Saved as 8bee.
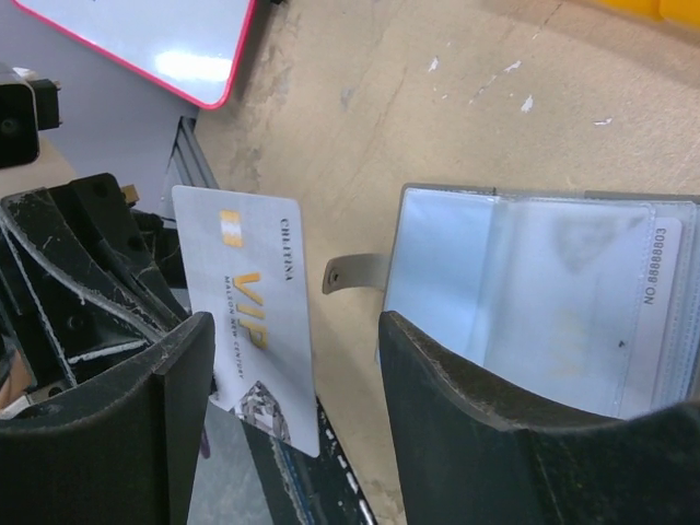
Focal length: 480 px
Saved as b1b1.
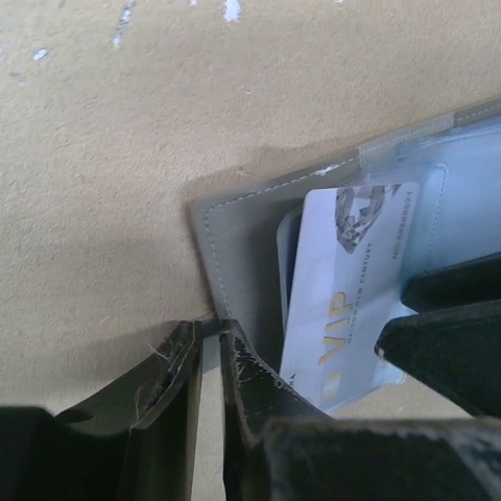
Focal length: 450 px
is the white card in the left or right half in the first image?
left
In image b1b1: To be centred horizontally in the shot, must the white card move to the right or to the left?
left
